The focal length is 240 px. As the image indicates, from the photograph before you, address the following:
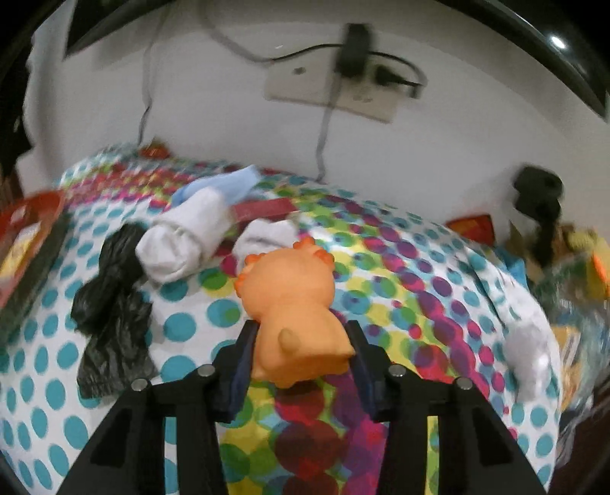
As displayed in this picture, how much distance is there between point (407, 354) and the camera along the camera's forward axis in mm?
151

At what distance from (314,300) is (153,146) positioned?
44.5cm

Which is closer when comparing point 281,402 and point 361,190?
point 281,402

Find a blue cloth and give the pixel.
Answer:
[229, 183]

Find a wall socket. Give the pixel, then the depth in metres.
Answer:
(336, 91), 0.235 metres

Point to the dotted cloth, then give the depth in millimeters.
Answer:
(400,274), 214 millimeters

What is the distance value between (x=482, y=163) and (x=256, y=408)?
373 mm

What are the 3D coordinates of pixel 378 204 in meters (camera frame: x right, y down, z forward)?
(0.110, -0.083, 0.311)

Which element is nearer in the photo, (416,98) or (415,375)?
(415,375)

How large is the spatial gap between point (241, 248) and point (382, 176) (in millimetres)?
236

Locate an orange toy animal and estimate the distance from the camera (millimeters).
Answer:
(294,301), 102 millimeters

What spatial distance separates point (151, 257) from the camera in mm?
138

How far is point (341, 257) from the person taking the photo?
219 millimetres

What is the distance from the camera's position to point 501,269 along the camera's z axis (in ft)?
0.756

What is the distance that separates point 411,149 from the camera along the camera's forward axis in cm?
25.9

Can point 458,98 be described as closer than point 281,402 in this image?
No

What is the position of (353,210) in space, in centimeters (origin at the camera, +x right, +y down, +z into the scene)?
(6.7, -6.7, 28.7)

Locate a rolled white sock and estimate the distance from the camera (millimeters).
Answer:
(183, 240), 150 millimeters

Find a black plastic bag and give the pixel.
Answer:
[111,305]

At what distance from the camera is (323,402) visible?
0.401 ft

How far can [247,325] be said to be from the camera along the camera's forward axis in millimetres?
108

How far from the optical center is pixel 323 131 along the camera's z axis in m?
0.282

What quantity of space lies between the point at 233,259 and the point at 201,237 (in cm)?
4.6
